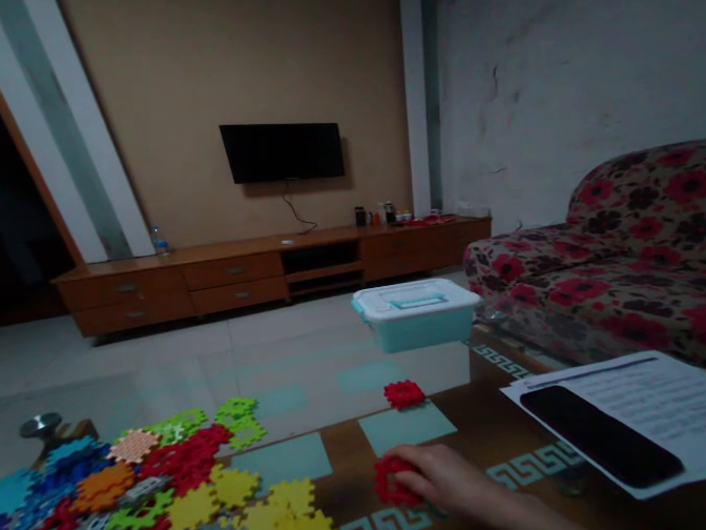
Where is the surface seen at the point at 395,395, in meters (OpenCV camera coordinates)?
(0.069, 0.275, 0.529)

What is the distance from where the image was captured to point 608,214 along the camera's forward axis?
1.451 m

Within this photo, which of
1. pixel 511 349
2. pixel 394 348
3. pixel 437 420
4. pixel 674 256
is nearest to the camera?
pixel 437 420

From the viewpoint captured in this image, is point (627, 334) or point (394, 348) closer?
point (394, 348)

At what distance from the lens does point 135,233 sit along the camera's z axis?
1.994 meters

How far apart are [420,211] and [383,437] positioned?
2444 mm

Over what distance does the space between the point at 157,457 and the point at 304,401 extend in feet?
0.855

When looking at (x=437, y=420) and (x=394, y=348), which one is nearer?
(x=437, y=420)

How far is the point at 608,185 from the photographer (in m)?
1.470

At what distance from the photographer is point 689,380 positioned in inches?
21.19

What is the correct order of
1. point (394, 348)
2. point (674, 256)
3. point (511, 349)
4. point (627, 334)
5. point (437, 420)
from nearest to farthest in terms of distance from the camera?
point (437, 420), point (394, 348), point (511, 349), point (627, 334), point (674, 256)

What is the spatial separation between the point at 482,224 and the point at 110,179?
2.276 meters

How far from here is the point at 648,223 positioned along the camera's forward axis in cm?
136.0

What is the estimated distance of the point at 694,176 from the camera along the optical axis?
1.208 m

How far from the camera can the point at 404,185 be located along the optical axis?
8.646 ft

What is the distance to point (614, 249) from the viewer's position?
4.595ft

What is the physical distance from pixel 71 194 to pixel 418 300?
6.672ft

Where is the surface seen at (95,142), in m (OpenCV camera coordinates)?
(-1.301, -0.821, 1.680)

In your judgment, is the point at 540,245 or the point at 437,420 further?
the point at 540,245

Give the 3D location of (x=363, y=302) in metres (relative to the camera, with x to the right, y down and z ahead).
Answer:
(0.024, 0.107, 0.722)

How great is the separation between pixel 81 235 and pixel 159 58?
1323 millimetres

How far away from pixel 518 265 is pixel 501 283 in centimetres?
11.5

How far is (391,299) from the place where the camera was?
0.728 m
